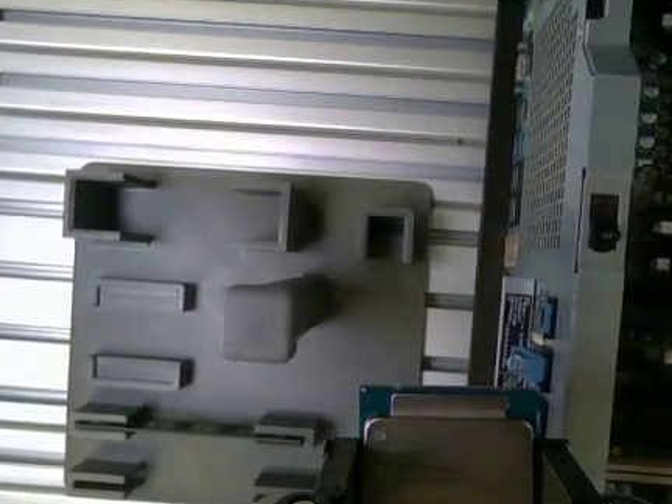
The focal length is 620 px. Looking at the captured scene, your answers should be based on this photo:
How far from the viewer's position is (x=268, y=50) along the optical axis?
390 mm

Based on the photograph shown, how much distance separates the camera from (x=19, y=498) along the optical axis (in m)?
0.41

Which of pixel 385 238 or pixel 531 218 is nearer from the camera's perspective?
pixel 531 218

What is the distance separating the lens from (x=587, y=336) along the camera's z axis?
20.0cm

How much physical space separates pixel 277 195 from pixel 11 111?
0.18 m

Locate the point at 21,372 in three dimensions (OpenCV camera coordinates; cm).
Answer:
(-20.0, 7.7, 40.9)

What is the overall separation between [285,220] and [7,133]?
7.87 inches

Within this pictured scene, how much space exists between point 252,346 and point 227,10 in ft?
0.79

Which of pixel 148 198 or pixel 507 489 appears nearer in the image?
pixel 507 489

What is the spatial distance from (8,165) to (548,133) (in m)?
0.33

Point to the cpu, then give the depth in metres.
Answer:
(445, 492), 0.151 metres

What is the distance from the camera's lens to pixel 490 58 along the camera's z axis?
1.220ft

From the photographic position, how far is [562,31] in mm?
252

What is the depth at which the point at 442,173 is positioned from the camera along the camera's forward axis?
0.38 meters

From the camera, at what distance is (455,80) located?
37.5cm

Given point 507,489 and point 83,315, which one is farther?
point 83,315

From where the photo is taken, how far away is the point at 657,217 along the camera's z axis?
338 millimetres

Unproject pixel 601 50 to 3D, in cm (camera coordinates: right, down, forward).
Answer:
(9.4, -7.1, 21.0)
